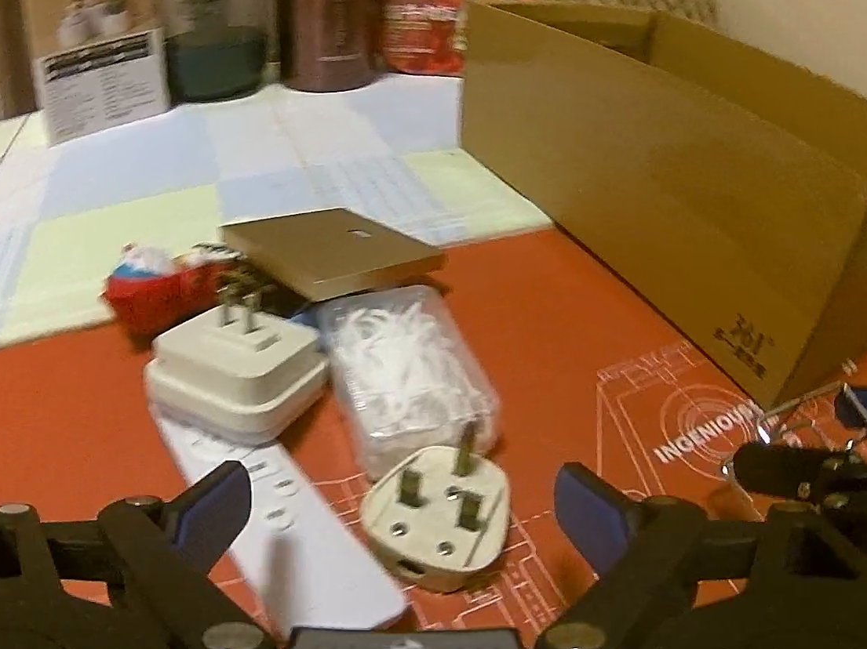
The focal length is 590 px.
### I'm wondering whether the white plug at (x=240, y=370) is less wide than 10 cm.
Yes.

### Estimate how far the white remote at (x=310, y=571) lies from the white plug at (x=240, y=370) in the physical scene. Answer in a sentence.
The vector from the white plug at (x=240, y=370) to the white remote at (x=310, y=571) has a length of 8.0 cm.

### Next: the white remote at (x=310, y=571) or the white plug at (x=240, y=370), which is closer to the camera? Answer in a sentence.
Looking at the white remote at (x=310, y=571) and the white plug at (x=240, y=370), what sits nearer the lens is the white remote.

